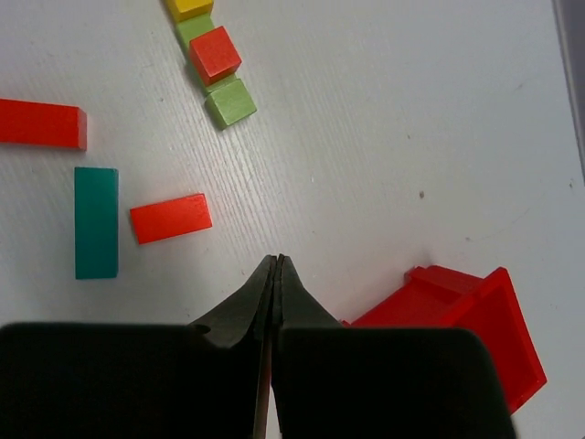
<question>Mirror this picture across its horizontal midline: is the green bar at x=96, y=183 now left or right of centre?
A) right
B) left</question>
<answer>B</answer>
<question>If the photo were cut vertically halfway between the light green block at x=230, y=104 and the green bar, would the light green block at x=230, y=104 be on the left or right piece?
A) left
B) right</question>
<answer>B</answer>
<question>Say someone nudges the red block at x=39, y=123 straight toward the middle of the picture. Would it slide left or right?
A) left
B) right</question>
<answer>B</answer>
<question>After rotating the image 180 degrees, does the light green block at x=230, y=104 appear to the left of the red block at x=39, y=123?
A) yes
B) no</question>
<answer>A</answer>
